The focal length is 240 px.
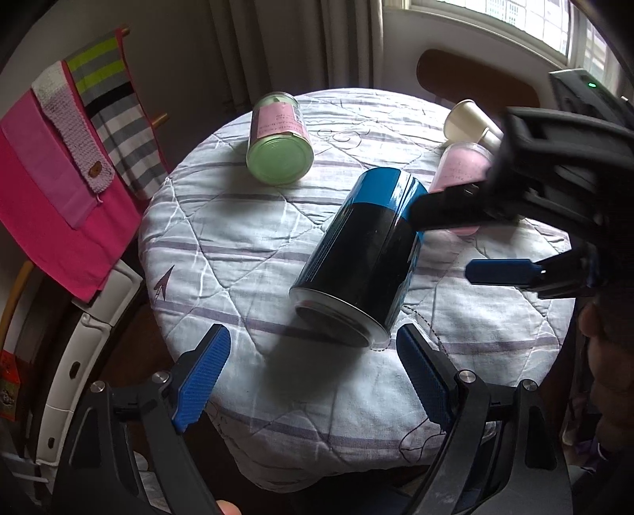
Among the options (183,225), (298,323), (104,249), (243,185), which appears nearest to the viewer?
(298,323)

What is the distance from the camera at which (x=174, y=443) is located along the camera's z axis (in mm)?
44

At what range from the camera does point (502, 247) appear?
177 millimetres

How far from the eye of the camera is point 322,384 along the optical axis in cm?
13.8

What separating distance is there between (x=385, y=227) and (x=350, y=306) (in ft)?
0.16

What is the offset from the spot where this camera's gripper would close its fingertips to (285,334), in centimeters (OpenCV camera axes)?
(-1.8, 1.5, 2.8)

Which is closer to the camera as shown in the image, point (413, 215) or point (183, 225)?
point (413, 215)

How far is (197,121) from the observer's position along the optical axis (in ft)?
3.31

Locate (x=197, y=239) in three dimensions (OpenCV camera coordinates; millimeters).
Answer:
(-109, -20, 215)

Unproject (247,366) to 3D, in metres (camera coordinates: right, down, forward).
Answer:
(-0.043, 0.071, 0.149)

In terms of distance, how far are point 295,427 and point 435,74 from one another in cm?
90.0

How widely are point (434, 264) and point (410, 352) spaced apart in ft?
0.34

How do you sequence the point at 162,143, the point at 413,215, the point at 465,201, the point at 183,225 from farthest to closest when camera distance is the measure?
the point at 162,143 > the point at 183,225 > the point at 413,215 > the point at 465,201

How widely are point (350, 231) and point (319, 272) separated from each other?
2.9cm

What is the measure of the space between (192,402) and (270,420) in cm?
7.9

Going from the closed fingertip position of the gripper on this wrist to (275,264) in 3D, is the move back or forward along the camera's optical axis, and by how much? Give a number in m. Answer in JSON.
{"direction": "forward", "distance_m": 0.060}

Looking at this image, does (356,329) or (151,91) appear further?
(151,91)

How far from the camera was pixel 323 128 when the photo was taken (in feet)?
0.99

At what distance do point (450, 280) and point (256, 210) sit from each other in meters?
0.18

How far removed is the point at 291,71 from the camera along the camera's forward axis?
0.78 meters

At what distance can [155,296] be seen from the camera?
189 mm

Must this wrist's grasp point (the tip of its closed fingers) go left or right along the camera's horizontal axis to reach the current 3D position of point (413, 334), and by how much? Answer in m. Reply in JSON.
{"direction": "right", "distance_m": 0.046}

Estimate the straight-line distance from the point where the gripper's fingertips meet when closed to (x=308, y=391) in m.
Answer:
0.05

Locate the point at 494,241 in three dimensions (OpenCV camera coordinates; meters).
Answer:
(0.172, -0.019, 0.182)

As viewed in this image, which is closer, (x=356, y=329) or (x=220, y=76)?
(x=356, y=329)

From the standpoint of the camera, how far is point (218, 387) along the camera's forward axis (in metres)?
0.14

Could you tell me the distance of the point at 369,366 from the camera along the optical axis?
14.2cm
